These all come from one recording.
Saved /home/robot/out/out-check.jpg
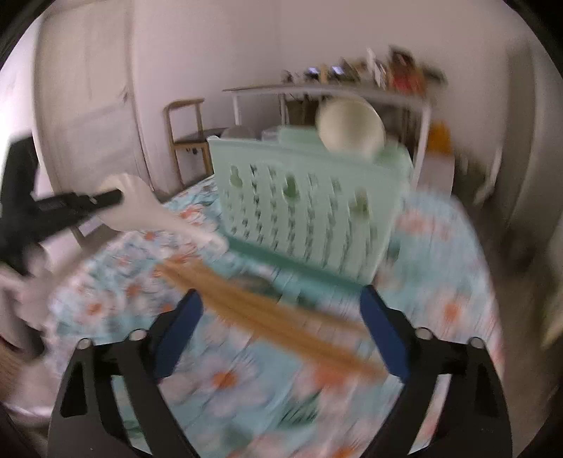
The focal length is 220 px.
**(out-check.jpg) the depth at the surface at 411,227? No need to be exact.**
27 cm

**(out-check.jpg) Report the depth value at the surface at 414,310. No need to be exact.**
18 cm

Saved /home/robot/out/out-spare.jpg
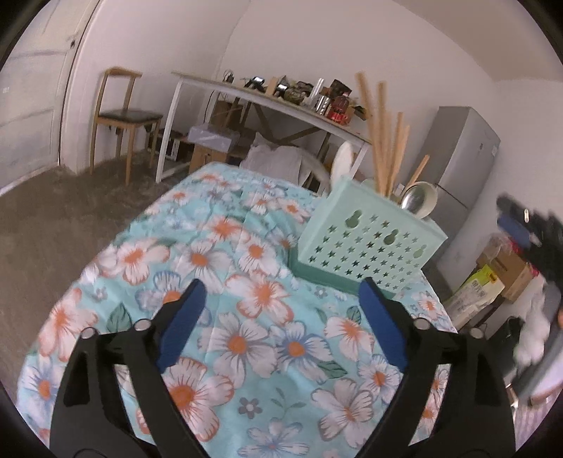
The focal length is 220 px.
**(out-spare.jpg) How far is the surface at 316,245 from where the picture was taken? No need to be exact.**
25 cm

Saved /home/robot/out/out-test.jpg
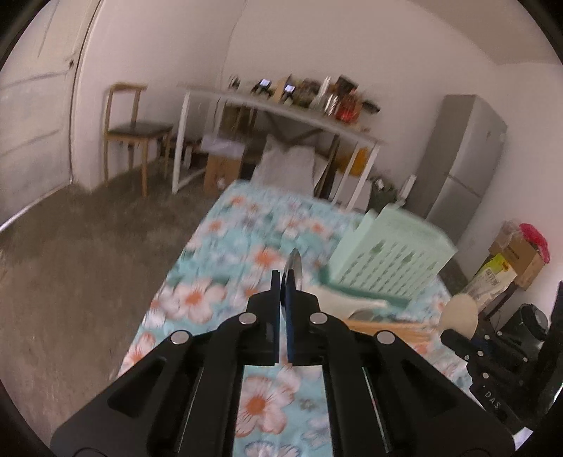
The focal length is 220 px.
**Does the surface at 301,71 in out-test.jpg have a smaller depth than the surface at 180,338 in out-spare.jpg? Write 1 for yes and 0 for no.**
0

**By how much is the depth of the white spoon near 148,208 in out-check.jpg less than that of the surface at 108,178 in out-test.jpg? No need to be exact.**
96 cm

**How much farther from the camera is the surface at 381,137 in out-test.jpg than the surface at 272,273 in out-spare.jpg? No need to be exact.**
176 cm

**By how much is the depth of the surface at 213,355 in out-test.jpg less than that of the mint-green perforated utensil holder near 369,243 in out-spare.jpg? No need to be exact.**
20 cm

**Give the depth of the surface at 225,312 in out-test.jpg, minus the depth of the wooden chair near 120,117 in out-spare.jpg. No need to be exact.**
-67 cm

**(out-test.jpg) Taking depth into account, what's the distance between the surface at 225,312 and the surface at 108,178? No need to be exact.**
159 cm

